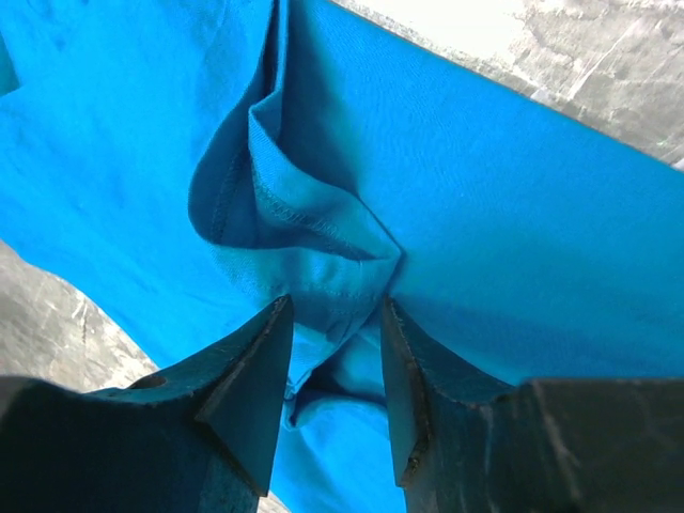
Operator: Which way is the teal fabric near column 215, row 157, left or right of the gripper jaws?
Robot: left
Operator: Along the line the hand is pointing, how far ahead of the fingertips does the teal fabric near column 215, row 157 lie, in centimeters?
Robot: 2.8 cm
